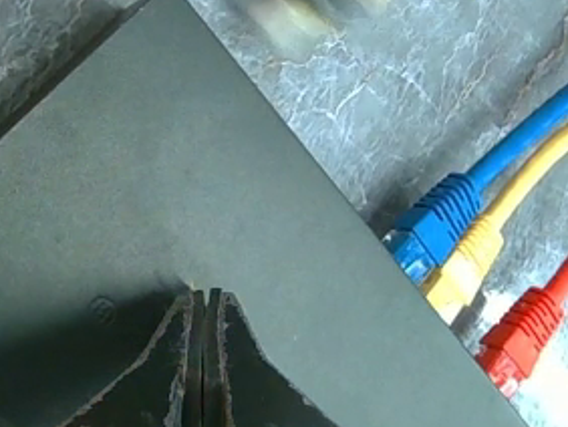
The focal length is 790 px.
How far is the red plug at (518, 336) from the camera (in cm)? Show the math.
Actual size ≈ 1.4 cm
Edge pixels: (500, 321), (538, 354)
Size in pixels = √((538 - 500)² + (354 - 321)²) = 50 px
Depth = focal length · actual size / size in pixels = 790 · 1.4 / 50 = 22.1 cm
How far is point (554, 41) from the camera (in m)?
0.23
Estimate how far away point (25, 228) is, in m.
0.14
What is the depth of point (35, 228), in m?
0.14
